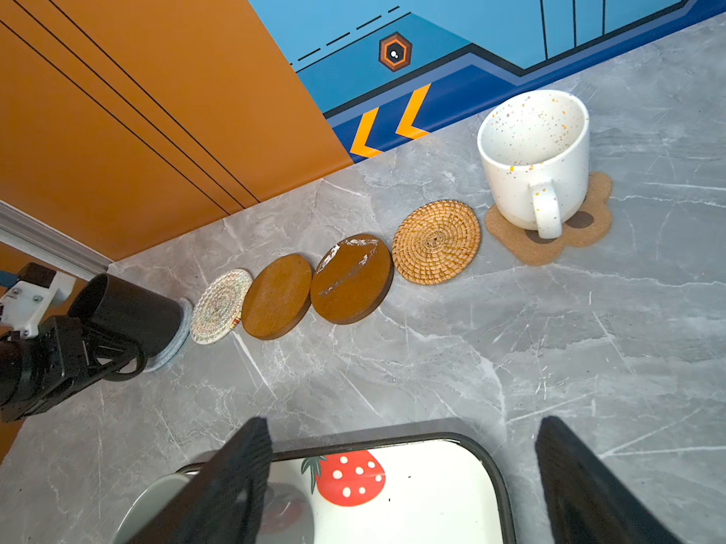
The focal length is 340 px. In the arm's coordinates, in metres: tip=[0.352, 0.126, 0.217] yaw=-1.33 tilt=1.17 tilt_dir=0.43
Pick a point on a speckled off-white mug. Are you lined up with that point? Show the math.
Speckled off-white mug: at (535, 131)
Going straight down, the gripper lands at: (521, 486)
Offset right in the picture ≈ 0.080 m
Offset up in the picture ≈ 0.266 m
Picture right, in the arm's axes = (cos(yaw), sin(yaw)) = (cos(-1.33), sin(-1.33)) = (0.238, -0.971)
Picture up, in the arm's axes = (-sin(yaw), cos(yaw)) = (0.971, 0.238)
Move = offset right · picture right + offset up · picture up = 0.080 · (0.238, -0.971) + 0.266 · (0.971, 0.238) = (0.277, -0.014) m
Target = tip + move = (0.352, 0.126) + (0.277, -0.014) = (0.629, 0.112) m
Length of the move = √(0.277² + (-0.014)²) = 0.277 m
Lined up (within 0.02 m)? 0.277 ≥ 0.02, so no
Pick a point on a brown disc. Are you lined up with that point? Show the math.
Brown disc: at (354, 272)
Going straight down, the gripper lands at: (521, 486)
Offset right in the picture ≈ -0.150 m
Offset up in the picture ≈ 0.203 m
Picture right, in the arm's axes = (cos(yaw), sin(yaw)) = (cos(-1.33), sin(-1.33)) = (0.238, -0.971)
Picture up, in the arm's axes = (-sin(yaw), cos(yaw)) = (0.971, 0.238)
Move = offset right · picture right + offset up · picture up = -0.150 · (0.238, -0.971) + 0.203 · (0.971, 0.238) = (0.161, 0.194) m
Target = tip + move = (0.352, 0.126) + (0.161, 0.194) = (0.513, 0.320) m
Length of the move = √(0.161² + 0.194²) = 0.252 m
Lined up (within 0.02 m)? 0.252 ≥ 0.02, so no
